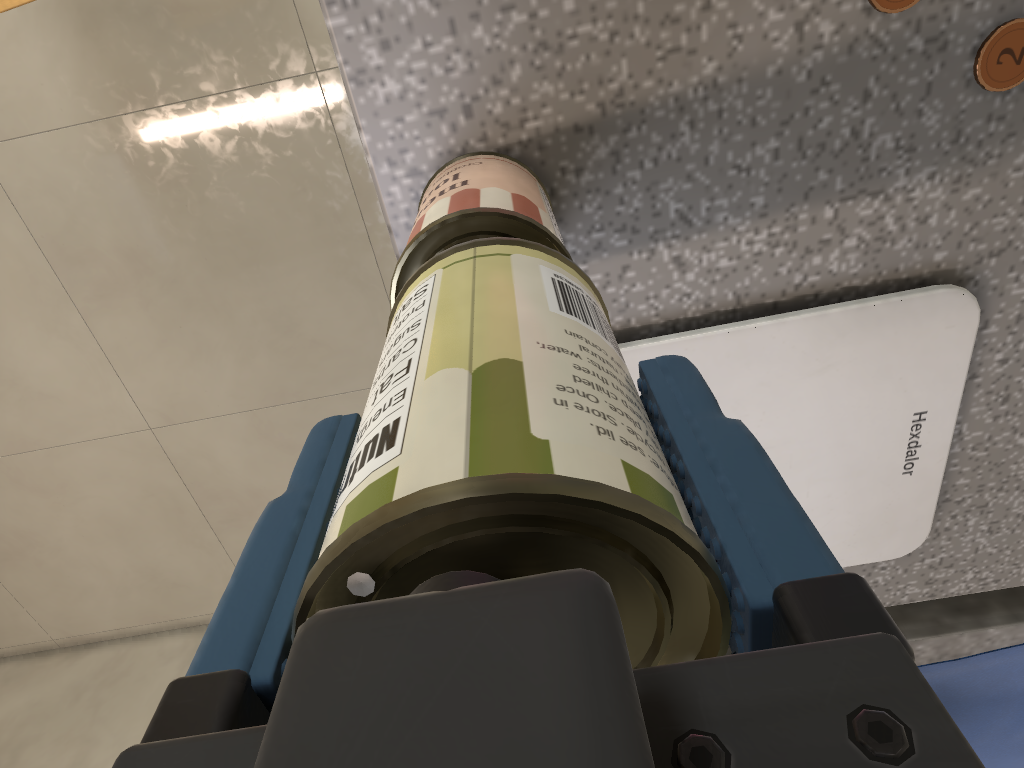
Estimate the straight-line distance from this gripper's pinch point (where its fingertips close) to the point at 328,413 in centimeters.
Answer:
126.9

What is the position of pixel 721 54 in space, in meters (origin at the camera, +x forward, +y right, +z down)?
(0.226, 0.079, -0.123)

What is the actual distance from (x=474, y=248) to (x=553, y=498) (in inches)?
3.35

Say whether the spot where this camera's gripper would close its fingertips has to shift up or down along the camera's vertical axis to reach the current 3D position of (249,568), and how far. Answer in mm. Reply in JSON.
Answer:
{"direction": "down", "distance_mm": 20}

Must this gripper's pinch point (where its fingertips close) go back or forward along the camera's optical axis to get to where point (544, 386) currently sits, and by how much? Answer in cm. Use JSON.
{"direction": "back", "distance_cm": 4.3}

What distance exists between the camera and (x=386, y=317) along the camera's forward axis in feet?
3.995

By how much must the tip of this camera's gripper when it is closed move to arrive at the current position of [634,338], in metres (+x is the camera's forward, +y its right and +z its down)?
(0.158, 0.060, -0.029)

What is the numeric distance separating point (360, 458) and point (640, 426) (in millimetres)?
41

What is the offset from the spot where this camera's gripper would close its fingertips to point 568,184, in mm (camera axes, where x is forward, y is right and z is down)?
(120, 25, -90)

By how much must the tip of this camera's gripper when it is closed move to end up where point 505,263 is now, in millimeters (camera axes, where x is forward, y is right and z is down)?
(-1, 0, -33)

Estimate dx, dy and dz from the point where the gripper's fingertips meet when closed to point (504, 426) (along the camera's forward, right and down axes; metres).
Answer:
(-0.052, 0.001, -0.002)

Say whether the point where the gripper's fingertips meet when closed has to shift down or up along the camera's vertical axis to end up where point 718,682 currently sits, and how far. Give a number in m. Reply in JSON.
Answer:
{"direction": "down", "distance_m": 0.019}

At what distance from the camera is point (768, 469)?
0.286 ft

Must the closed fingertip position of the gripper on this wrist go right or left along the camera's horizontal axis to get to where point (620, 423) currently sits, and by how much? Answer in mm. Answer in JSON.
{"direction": "right", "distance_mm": 17}

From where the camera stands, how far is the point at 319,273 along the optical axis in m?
1.165

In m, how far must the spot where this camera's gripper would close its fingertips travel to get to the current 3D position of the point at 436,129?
0.154

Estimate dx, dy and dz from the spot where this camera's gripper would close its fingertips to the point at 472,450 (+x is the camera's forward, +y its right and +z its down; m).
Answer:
(-0.056, -0.003, 0.000)

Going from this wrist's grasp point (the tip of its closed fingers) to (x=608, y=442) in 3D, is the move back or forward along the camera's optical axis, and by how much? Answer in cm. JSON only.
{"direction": "back", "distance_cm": 5.0}

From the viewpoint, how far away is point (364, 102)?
0.229 m

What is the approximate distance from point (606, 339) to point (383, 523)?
0.063m
